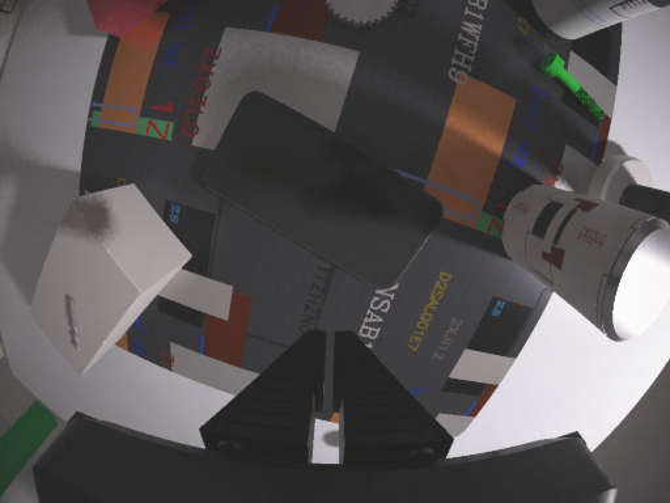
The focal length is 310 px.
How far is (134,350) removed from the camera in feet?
0.868

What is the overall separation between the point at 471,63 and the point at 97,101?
304mm

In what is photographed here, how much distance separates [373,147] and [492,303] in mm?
157

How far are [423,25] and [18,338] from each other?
2.155ft

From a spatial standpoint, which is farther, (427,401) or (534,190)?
(427,401)

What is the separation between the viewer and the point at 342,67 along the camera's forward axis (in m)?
0.180

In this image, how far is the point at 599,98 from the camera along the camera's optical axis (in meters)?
0.168

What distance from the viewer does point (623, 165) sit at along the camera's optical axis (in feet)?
0.544

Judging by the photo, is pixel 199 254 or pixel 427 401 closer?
pixel 199 254

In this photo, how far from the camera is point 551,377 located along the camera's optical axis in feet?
0.837

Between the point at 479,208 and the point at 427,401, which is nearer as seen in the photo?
the point at 479,208

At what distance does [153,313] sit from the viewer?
0.811ft

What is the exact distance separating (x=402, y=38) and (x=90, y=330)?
0.307 meters

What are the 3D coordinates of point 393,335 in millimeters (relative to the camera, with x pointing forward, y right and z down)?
(241, 48, 69)

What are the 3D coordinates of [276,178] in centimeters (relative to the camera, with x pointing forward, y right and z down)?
(19.8, -3.9, -4.8)

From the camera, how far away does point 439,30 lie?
0.167 m

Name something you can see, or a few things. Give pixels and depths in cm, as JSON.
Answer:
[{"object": "can", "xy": [592, 256], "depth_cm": 10.8}, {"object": "box", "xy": [104, 271], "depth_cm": 15.6}, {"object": "bolt", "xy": [555, 68], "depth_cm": 15.3}]

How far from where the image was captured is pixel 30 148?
200mm
